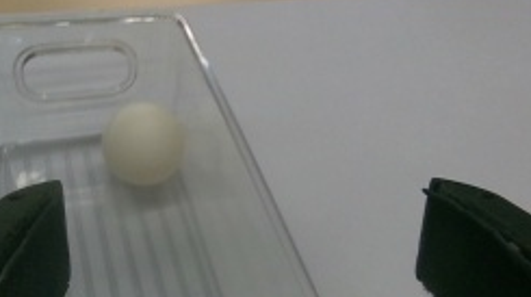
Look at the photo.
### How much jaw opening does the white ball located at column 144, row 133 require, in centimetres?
4.0

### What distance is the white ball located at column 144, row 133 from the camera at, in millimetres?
232

